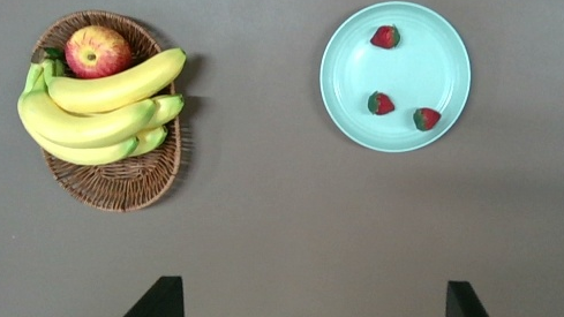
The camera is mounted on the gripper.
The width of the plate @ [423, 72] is 19.8 centimetres.
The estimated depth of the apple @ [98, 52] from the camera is 55.7 centimetres.
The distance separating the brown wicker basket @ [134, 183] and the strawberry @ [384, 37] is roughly 41.6 centimetres.
